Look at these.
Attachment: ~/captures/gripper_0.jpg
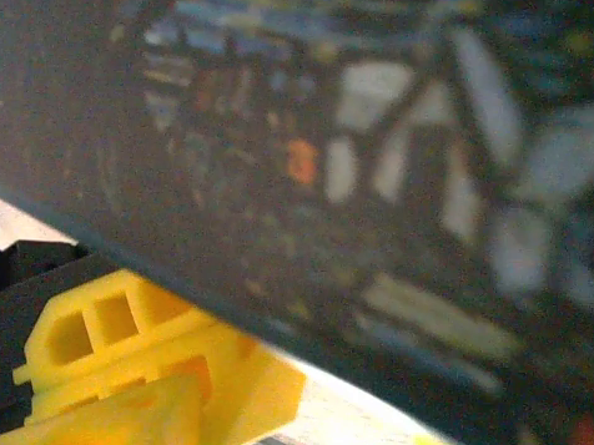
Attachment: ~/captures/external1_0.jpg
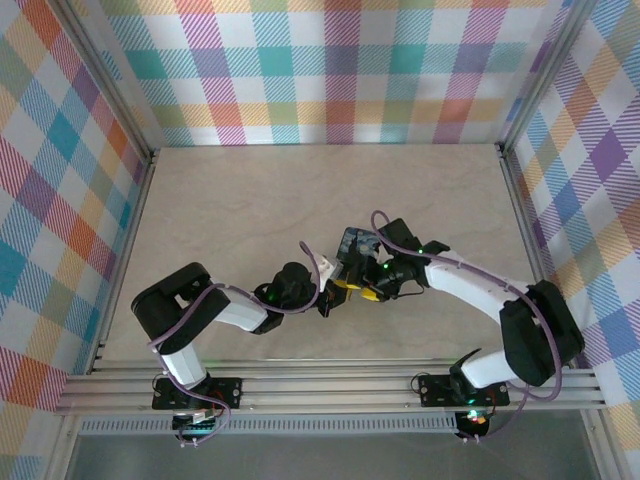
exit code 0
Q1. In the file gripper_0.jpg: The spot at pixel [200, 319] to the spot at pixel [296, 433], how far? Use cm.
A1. Approx. 18.4 centimetres

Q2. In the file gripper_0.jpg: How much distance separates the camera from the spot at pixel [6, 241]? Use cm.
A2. Approx. 42.6 centimetres

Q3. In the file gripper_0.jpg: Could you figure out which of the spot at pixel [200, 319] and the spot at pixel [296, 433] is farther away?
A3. The spot at pixel [296, 433]

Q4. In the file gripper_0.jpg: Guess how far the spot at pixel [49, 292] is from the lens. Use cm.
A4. Approx. 11.2 centimetres

